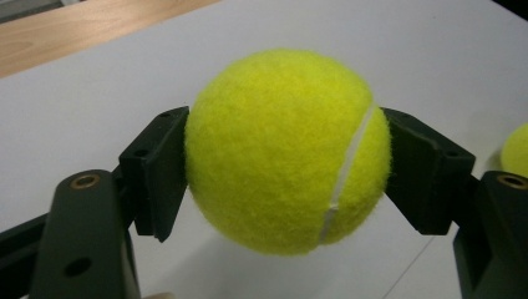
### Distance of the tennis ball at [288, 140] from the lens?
7.3 centimetres

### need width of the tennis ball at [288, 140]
6.6 centimetres

